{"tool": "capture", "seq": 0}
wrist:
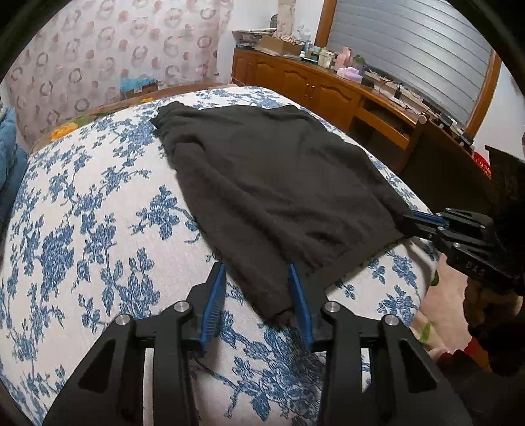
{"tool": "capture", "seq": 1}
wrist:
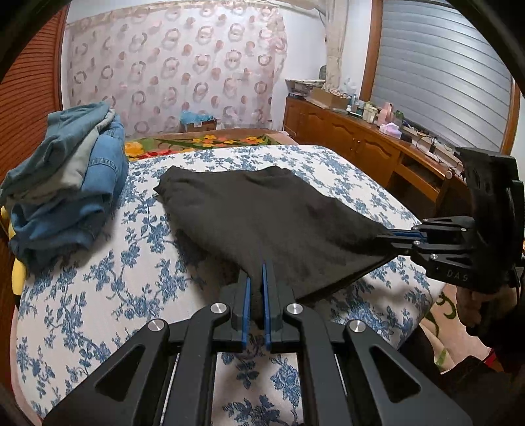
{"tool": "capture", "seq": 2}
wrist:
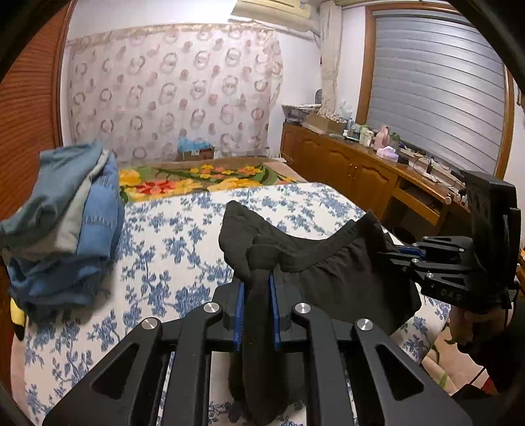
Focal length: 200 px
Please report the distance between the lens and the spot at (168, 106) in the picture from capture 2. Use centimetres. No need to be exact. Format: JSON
{"answer_cm": 153}
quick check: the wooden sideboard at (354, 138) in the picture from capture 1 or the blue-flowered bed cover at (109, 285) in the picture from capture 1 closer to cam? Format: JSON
{"answer": "blue-flowered bed cover"}
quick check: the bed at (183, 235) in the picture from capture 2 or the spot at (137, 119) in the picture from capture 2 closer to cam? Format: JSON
{"answer": "bed at (183, 235) in the picture from capture 2"}
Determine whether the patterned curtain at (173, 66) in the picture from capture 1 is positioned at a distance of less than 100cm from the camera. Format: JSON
{"answer": false}
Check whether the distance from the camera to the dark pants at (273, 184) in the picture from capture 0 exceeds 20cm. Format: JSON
{"answer": false}
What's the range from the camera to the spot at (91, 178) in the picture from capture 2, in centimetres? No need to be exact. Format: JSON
{"answer_cm": 19}
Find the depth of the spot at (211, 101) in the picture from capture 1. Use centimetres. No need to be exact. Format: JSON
{"answer_cm": 167}
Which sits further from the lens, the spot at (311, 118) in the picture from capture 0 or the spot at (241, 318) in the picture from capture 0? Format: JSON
{"answer": "spot at (311, 118) in the picture from capture 0"}
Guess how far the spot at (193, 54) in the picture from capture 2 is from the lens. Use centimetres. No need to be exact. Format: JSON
{"answer_cm": 132}
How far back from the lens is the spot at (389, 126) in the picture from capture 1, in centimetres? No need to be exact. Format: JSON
{"answer_cm": 104}
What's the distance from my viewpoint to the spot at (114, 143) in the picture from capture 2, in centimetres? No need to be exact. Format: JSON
{"answer_cm": 151}
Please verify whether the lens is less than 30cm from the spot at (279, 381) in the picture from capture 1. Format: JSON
{"answer": true}
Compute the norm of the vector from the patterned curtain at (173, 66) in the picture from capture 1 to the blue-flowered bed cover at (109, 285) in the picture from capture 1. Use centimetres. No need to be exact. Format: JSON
{"answer_cm": 197}
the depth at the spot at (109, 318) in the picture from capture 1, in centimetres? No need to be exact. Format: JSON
{"answer_cm": 13}
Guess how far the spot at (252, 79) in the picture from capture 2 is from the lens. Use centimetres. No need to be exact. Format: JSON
{"answer_cm": 164}
